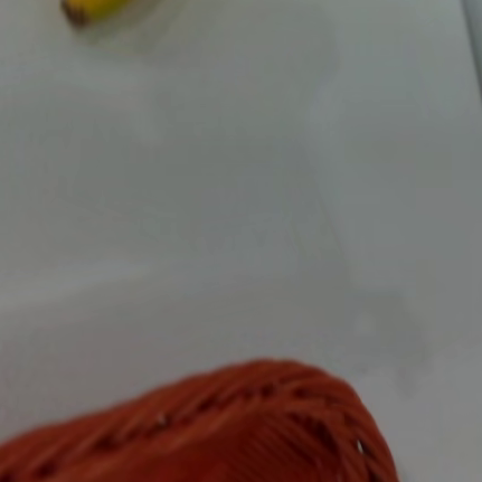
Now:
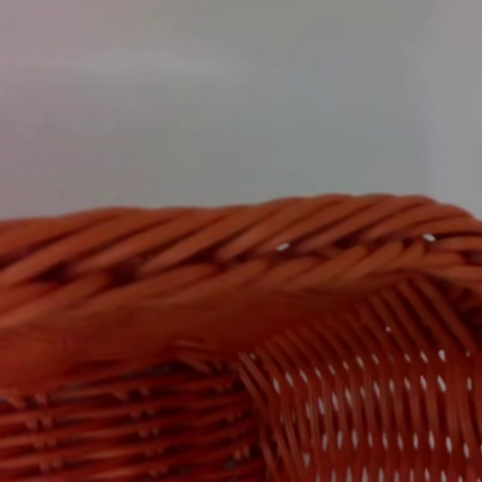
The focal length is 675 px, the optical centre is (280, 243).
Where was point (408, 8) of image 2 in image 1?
[238, 188]
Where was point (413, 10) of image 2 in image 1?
[242, 189]
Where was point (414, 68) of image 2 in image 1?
[255, 233]
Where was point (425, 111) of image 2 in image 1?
[273, 263]
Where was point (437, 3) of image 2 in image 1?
[263, 177]
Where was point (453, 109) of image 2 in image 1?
[298, 254]
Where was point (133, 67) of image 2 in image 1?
[10, 304]
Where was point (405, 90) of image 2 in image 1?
[251, 251]
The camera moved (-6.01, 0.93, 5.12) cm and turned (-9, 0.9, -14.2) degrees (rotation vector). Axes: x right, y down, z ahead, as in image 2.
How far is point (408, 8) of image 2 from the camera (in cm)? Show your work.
Same point in image 1: (238, 188)
Lens distortion: small
With the camera's turn undone = (238, 188) rotated by (9, -0.9, 14.2) degrees = (255, 70)
Shift in x = 255 - 408 = -153 px
Pixels from centre = 255 - 280 = -25 px
Depth = (focal length * move right - pixels from centre * move ahead) / shift = (675 * (-6.01) - (-25) * 5.12) / (-153) = (-4056.75 - (-128)) / (-153) = -3928.75 / (-153) = 25.7 cm
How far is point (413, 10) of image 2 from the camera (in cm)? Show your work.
Same point in image 1: (242, 189)
Lens distortion: small
With the camera's turn undone = (242, 189) rotated by (9, -0.9, 14.2) degrees = (258, 72)
Shift in x = 258 - 413 = -155 px
Pixels from centre = 258 - 280 = -22 px
Depth = (focal length * move right - pixels from centre * move ahead) / shift = (675 * (-6.01) - (-22) * 5.12) / (-155) = (-4056.75 - (-112.64)) / (-155) = -3944.11 / (-155) = 25.4 cm
